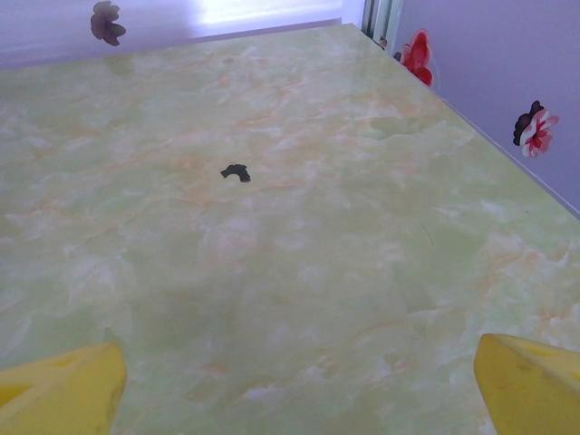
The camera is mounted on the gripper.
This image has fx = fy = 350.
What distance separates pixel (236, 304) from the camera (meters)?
Roughly 0.176 m.
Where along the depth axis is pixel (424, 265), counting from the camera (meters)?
Roughly 0.191 m.
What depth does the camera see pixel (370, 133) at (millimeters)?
Roughly 271 mm.
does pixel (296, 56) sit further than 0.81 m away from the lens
No.
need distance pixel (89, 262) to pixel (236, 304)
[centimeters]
Roughly 8.8 cm.
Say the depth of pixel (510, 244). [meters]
Roughly 0.200 m.
